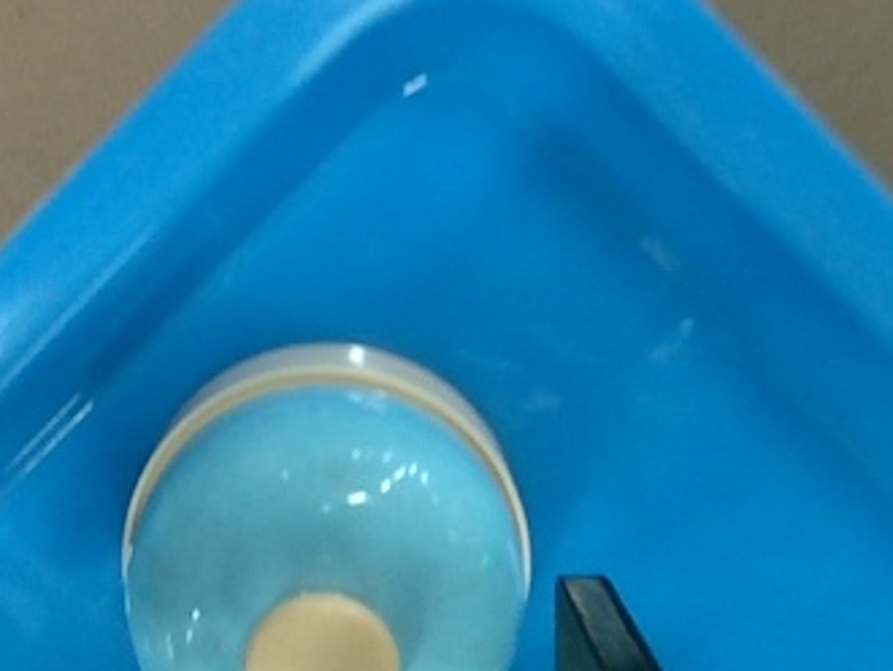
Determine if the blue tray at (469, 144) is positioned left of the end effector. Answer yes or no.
No

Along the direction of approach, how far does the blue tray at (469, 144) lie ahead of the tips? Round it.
0.01 m forward.

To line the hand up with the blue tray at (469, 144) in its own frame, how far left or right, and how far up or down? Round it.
0.04 m right / 0.07 m up.

